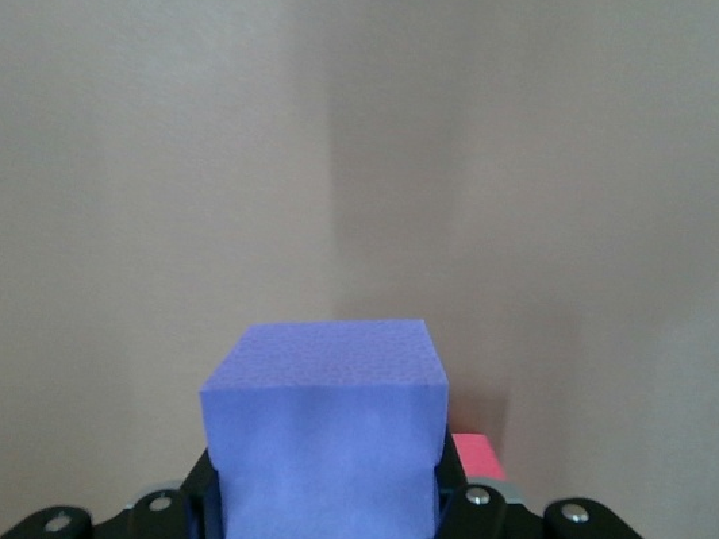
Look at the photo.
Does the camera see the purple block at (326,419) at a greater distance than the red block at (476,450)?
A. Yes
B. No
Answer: B. No
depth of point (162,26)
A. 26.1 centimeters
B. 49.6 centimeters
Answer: A. 26.1 centimeters
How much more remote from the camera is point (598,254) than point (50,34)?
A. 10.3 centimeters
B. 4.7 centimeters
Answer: B. 4.7 centimeters
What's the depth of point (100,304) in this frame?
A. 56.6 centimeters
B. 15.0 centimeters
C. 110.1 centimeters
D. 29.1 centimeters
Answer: D. 29.1 centimeters
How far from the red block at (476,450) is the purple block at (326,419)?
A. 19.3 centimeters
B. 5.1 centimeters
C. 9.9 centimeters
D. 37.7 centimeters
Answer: A. 19.3 centimeters
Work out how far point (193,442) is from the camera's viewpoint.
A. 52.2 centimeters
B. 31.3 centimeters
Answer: B. 31.3 centimeters
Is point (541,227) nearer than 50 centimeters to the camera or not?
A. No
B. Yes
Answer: B. Yes
